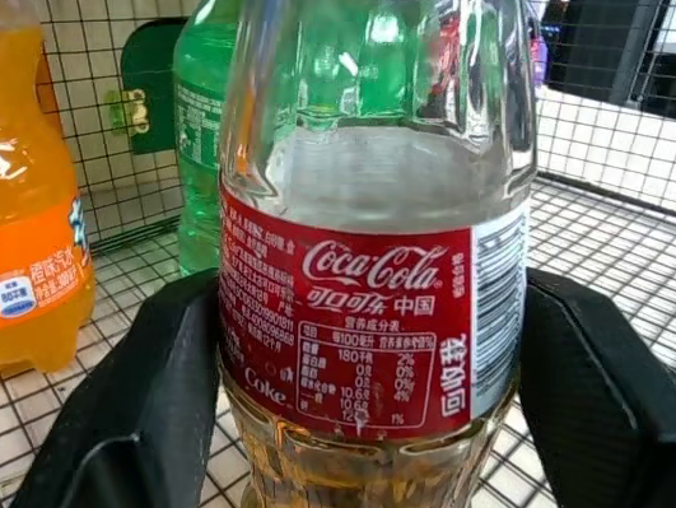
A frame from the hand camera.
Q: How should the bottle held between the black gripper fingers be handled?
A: Keep it upright and grip it gently.
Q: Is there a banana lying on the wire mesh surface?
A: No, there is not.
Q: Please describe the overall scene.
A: A black gripper holds a clear bottle with a red Coca-Cola label inside an enclosure of dark wire mesh. A bottle of orange drink stands to the left, and a green bottle stands behind the held one. Pale surfaces are visible beneath and beyond the mesh.
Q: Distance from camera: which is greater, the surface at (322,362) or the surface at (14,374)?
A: the surface at (14,374)
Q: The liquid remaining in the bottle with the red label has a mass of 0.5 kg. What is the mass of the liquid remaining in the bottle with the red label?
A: The mass of the remaining liquid is 0.5 kg.
